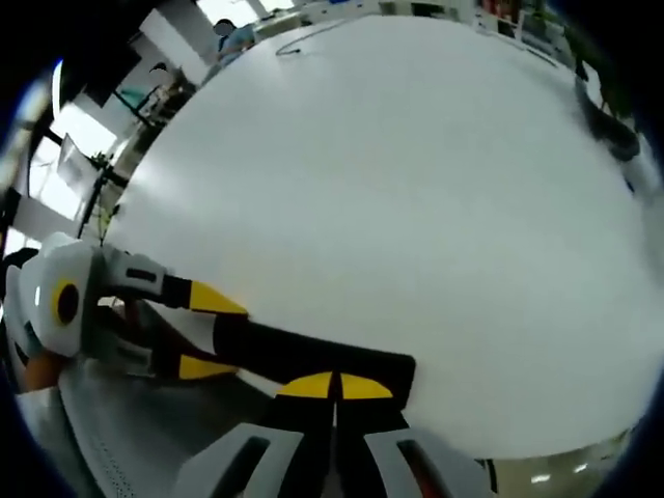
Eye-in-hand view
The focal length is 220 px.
viewer distance to the point at column 498, row 178: 6 inches
the point at column 366, row 342 to the point at column 498, row 178 dist: 7 inches
farther-by the point at column 288, row 308 vs the point at column 366, row 342: 1 inch
